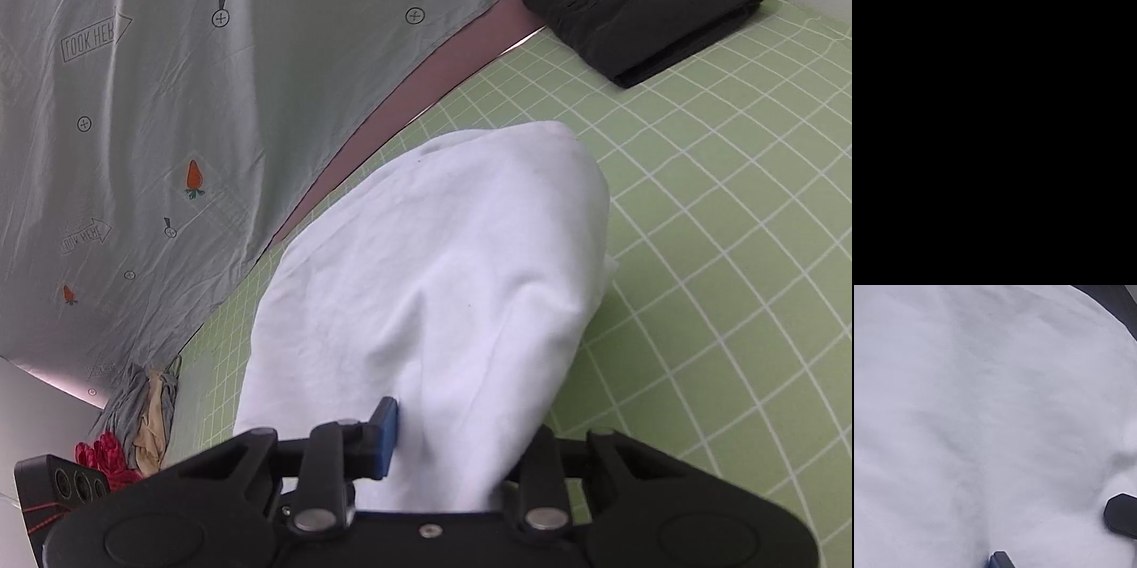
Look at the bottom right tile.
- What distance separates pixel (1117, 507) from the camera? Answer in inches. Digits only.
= 6.8
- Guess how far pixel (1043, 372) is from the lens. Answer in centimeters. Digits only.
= 17.8
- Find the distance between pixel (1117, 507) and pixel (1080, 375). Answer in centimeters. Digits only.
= 6.3
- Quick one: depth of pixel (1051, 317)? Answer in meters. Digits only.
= 0.191
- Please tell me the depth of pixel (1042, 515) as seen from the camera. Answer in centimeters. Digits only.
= 15.8
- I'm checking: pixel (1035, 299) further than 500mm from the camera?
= No
